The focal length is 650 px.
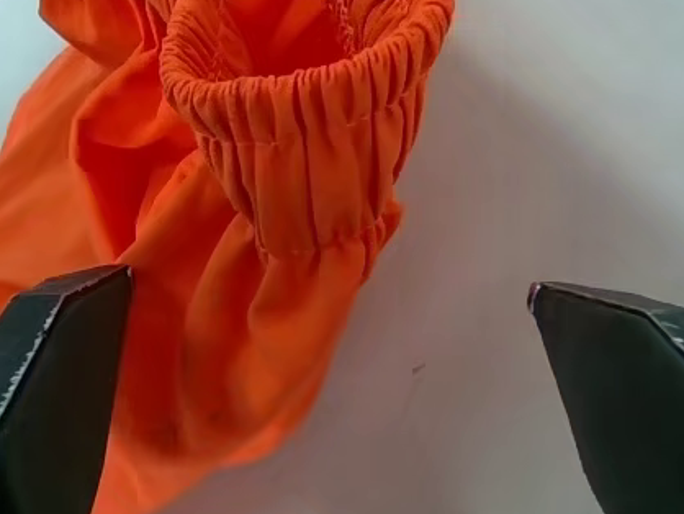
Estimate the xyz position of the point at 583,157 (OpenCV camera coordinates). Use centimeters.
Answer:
(6.0, -2.5, 16.7)

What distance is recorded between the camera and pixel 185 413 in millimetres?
107

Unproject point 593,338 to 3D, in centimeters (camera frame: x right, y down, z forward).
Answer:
(3.4, 1.1, 9.0)

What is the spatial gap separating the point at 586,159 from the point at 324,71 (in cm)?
10.7

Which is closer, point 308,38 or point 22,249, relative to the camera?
point 308,38

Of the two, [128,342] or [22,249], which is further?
[22,249]

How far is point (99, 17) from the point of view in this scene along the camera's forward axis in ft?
0.594

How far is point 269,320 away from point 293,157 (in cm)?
3.0

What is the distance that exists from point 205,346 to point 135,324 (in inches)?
0.50

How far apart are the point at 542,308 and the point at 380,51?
49mm

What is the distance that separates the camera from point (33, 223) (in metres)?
0.242

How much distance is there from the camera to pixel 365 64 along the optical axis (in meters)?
0.081

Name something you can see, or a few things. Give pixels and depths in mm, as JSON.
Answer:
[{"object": "waistband", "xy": [311, 171], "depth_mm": 87}]

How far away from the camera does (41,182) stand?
0.272 meters

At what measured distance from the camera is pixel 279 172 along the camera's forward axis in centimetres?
8.7

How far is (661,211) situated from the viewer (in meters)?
0.149

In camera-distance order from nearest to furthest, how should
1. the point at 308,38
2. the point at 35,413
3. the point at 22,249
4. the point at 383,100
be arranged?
the point at 35,413, the point at 383,100, the point at 308,38, the point at 22,249

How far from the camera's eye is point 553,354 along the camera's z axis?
10.1 cm
